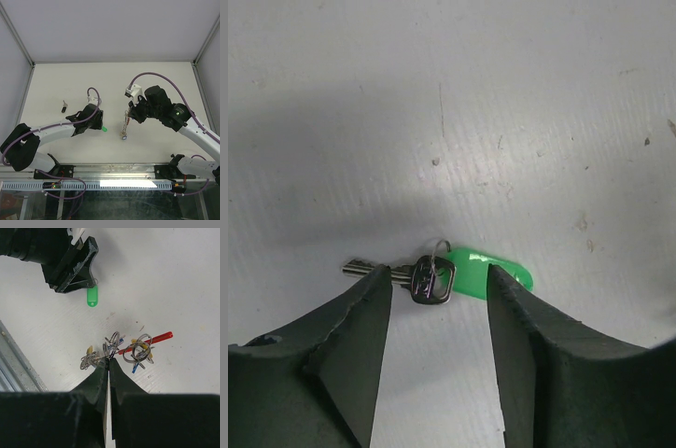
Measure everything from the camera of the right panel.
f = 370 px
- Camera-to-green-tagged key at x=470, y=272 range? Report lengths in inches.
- Roughly 7.0 inches from the viewpoint.
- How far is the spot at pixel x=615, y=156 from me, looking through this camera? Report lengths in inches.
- I'd say 7.3 inches.
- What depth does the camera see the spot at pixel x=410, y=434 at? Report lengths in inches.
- Somewhere near 7.3 inches.
